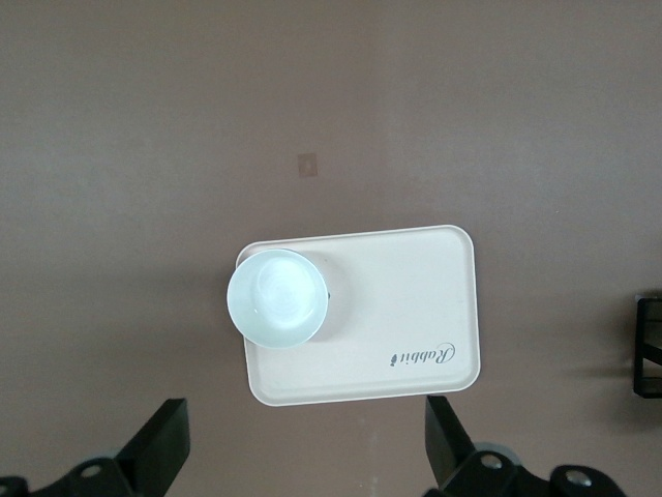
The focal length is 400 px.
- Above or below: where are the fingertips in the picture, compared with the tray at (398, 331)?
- In the picture, the fingertips are below the tray at (398, 331).
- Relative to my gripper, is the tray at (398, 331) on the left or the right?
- Hmm, right.
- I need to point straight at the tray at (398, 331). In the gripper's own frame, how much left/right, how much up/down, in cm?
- It's 9.5 centimetres to the right and 7.4 centimetres down in the gripper's frame.
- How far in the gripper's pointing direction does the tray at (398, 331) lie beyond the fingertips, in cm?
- About 36.2 centimetres along the axis.
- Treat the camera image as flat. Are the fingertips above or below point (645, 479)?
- In the camera image, the fingertips are above point (645, 479).
